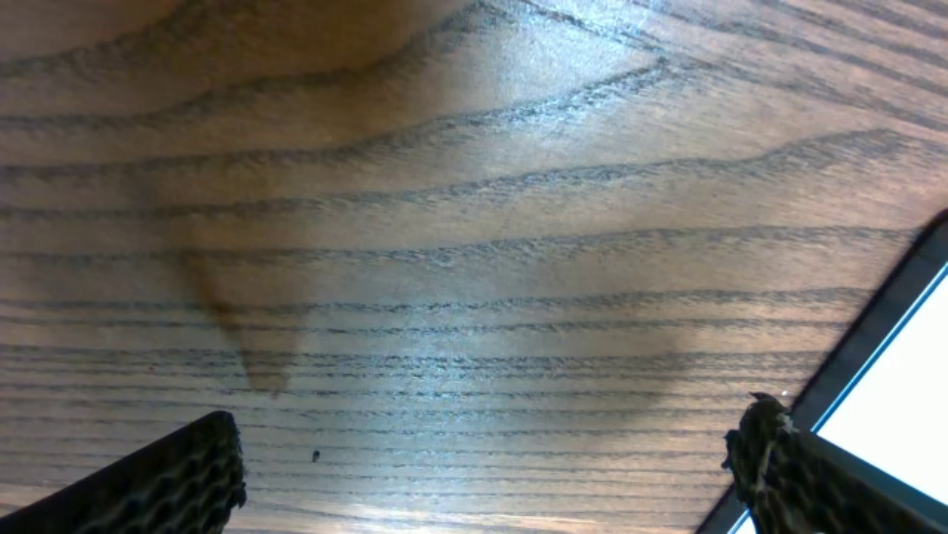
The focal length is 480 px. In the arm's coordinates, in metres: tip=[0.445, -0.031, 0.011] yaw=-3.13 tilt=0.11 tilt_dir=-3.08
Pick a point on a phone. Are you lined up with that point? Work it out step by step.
Phone: pixel (870, 401)
Where the gripper would land: (462, 380)
Gap right in the image ≈ 0.106 m
Gap up in the image ≈ -0.012 m
Image right, in the arm's axes = (cos(yaw), sin(yaw)) = (cos(-3.13), sin(-3.13)) = (-1.000, -0.012)
Image up, in the arm's axes = (-sin(yaw), cos(yaw)) = (0.012, -1.000)
Move = gap right × image right + gap up × image up = 0.106 × (-1.000, -0.012) + (-0.012) × (0.012, -1.000) = (-0.106, 0.011) m
New position = tip + move = (0.445, -0.031) + (-0.106, 0.011) = (0.339, -0.020) m
Distance to move = √((-0.106)² + 0.011²) = 0.107 m
Lined up (within 0.02 m)? 0.107 ≥ 0.02, so no
